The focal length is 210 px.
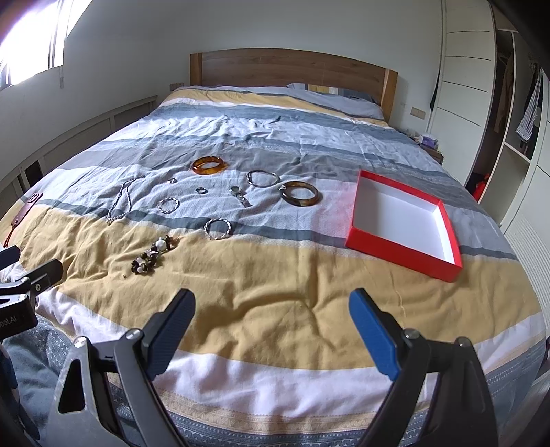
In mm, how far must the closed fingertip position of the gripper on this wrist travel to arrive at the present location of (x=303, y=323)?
105

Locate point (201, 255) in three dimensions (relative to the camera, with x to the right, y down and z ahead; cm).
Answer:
(-9.0, 3.1, 26.1)

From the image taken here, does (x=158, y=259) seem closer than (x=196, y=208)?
Yes

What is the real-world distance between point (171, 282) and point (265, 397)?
16.1 cm

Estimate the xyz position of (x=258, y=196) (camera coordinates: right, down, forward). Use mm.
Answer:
(-24, -64, 380)

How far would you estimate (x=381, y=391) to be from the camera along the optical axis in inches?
5.54

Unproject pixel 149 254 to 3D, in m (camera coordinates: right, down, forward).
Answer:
(-0.166, 0.032, 0.250)

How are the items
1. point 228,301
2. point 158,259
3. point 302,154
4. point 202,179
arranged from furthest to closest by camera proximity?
1. point 302,154
2. point 202,179
3. point 158,259
4. point 228,301

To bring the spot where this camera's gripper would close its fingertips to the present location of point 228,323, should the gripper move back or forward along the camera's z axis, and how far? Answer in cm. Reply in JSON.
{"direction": "forward", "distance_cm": 7.2}

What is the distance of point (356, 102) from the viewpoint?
1.30 m

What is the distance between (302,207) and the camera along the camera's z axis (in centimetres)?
36.2

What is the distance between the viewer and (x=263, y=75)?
4.738ft

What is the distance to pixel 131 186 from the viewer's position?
38.2 cm

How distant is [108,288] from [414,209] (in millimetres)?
558

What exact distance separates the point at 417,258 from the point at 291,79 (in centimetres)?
177.6

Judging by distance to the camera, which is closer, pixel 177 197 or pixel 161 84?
pixel 177 197

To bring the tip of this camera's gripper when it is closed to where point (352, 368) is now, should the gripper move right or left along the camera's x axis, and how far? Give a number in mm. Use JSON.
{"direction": "right", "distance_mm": 79}

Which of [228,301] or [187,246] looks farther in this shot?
[187,246]

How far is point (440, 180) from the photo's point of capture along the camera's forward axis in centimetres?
57.1

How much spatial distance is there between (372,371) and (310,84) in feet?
6.15

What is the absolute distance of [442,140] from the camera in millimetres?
1298

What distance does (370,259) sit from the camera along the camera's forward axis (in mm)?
282

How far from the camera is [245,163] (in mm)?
484

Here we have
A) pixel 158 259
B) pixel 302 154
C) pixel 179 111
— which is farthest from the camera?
pixel 179 111

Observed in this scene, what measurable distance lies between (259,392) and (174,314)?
130 millimetres

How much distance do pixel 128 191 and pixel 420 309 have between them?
557mm

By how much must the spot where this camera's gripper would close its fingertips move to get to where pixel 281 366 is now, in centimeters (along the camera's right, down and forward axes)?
(0.8, 9.2, 4.3)
